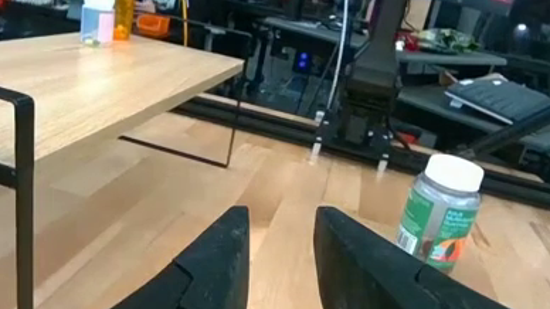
Does the white cap at (451,170) sit on the left-hand side of the gripper in this picture? no
Would the hand remain short of the white cap at (451,170) following a 72 cm forward move along its axis? no
